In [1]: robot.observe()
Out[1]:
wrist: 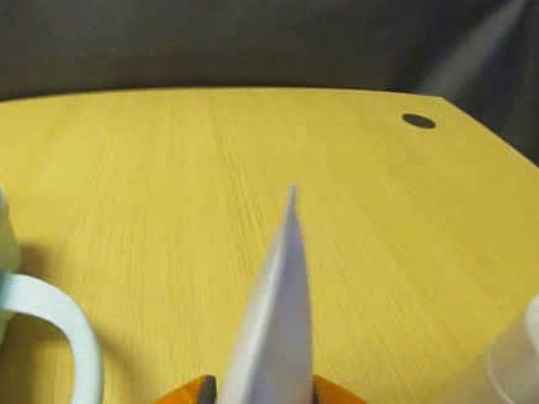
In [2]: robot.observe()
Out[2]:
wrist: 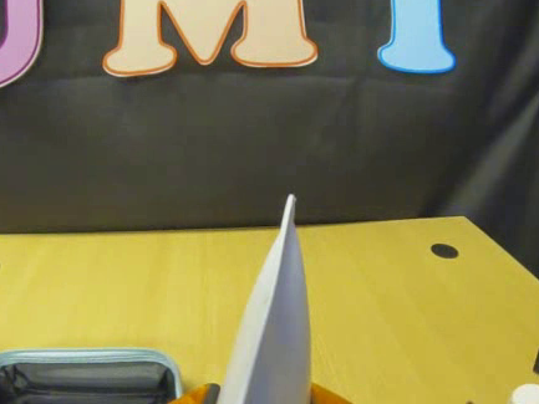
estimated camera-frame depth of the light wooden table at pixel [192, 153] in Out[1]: 407 mm.
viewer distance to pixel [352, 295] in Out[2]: 535 mm.
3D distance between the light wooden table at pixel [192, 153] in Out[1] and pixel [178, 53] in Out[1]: 244 mm.
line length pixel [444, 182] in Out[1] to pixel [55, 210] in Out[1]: 382 mm.
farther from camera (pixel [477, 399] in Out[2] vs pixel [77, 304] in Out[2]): Pixel [77, 304] in Out[2].
